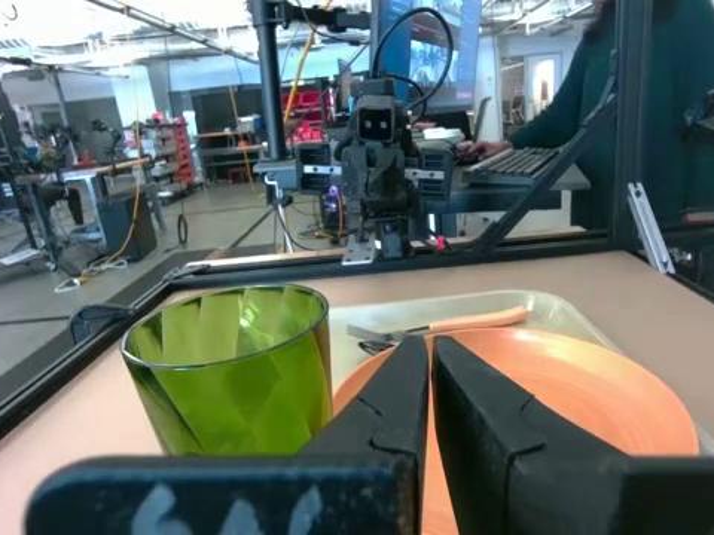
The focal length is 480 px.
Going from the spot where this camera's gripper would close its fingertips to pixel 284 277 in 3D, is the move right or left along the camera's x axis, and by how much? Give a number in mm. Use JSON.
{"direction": "left", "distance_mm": 136}

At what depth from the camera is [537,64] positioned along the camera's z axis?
4.372m

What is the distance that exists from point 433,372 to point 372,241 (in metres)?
0.755

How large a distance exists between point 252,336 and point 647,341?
1.396 feet

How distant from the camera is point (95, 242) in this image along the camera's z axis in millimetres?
4565

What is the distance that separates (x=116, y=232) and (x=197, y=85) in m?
1.873

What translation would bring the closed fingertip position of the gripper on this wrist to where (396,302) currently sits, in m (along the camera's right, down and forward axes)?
(0.036, 0.026, 0.518)

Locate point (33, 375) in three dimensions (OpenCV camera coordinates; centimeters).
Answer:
(-36.5, 12.2, 56.0)

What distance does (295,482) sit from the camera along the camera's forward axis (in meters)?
0.035

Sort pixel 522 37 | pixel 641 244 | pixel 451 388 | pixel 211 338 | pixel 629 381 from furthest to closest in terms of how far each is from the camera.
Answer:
pixel 522 37
pixel 641 244
pixel 629 381
pixel 211 338
pixel 451 388

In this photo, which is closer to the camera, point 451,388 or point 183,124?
point 451,388

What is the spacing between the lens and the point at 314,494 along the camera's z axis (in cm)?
3.5

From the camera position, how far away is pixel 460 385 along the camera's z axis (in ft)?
0.256

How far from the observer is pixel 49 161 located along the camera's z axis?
4437mm

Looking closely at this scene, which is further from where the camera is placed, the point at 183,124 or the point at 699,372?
the point at 183,124

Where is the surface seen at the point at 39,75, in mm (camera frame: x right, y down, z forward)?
(-3170, -1926, 4982)

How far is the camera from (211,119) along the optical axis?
523.5cm

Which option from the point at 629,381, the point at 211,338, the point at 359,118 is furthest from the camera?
the point at 359,118

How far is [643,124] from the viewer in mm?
702

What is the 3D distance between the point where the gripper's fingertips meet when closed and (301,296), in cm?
12.8

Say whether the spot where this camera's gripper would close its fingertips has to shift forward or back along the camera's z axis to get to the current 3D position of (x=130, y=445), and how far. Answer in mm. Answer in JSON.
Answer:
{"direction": "forward", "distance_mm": 311}

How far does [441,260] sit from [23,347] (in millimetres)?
3067

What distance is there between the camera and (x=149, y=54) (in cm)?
506.3

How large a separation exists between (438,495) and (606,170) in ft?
2.219

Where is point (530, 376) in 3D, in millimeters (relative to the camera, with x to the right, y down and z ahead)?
(153, 96, 414)

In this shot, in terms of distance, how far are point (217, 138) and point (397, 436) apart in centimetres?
564.7

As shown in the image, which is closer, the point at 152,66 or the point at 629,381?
the point at 629,381
